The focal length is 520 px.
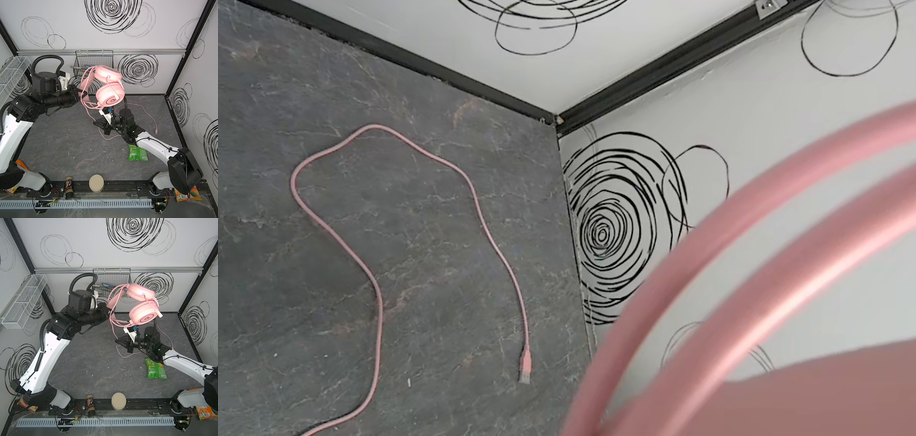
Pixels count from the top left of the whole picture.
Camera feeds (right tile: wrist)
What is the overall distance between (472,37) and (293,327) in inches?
17.08

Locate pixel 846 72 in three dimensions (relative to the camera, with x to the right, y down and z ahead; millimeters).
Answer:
(374, -181, 695)

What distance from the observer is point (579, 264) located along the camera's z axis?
3.075 ft

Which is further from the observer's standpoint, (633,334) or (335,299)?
(335,299)

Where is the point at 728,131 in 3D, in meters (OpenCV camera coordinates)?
(0.245, -0.123, 0.791)

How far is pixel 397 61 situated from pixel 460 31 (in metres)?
0.096

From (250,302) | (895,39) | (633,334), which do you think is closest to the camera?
(633,334)

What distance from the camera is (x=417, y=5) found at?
0.667m

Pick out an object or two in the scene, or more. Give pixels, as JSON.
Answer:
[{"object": "cable", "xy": [378, 310]}]

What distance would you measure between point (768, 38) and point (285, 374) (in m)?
0.737

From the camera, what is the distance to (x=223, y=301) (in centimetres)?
45.8

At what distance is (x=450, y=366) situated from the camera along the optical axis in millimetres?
620

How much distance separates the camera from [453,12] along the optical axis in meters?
0.689

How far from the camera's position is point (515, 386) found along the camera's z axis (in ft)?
2.266

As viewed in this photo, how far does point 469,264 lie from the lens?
68.9 cm

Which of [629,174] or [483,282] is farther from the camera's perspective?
[629,174]

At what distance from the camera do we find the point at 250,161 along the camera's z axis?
50.9 centimetres

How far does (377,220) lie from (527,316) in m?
0.253
